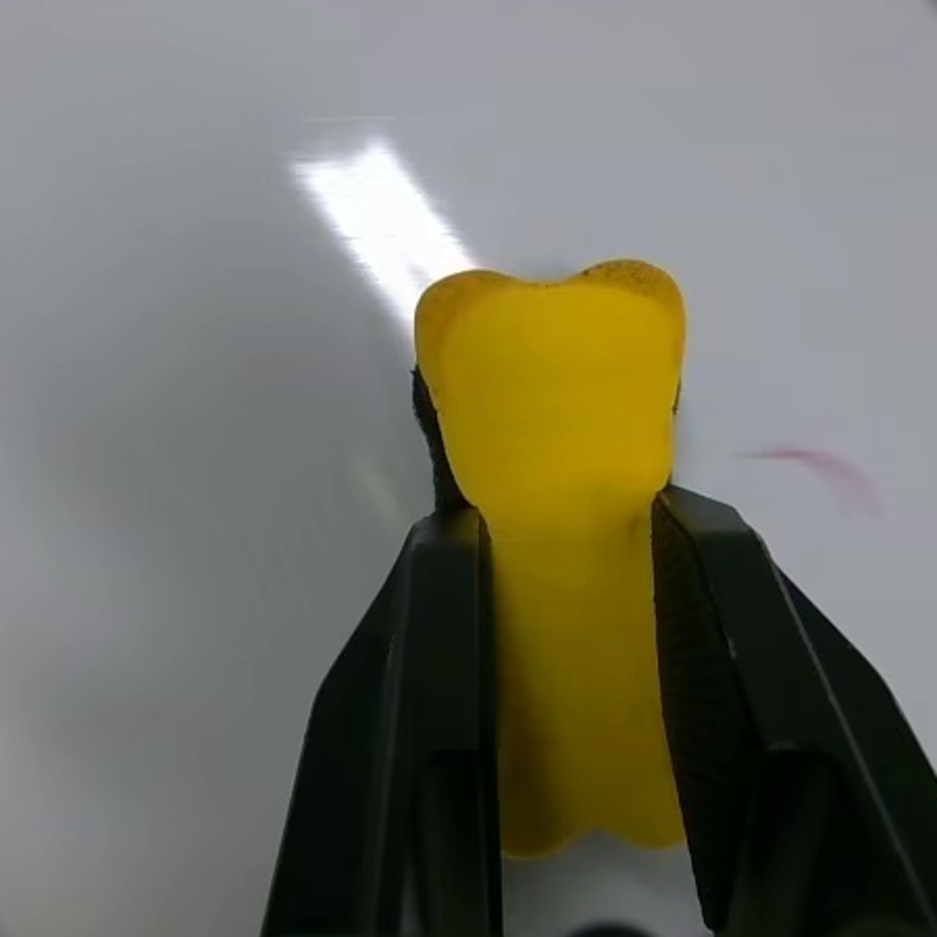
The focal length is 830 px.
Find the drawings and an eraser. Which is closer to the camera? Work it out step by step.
Drawings: pixel (821, 467), depth ≈ 11.8 cm
Eraser: pixel (554, 573), depth ≈ 9.5 cm
Compare the depths: 9.5 < 11.8
Closer: eraser
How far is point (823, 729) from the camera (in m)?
0.063
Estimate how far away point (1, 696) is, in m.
0.113
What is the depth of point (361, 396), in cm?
12.0
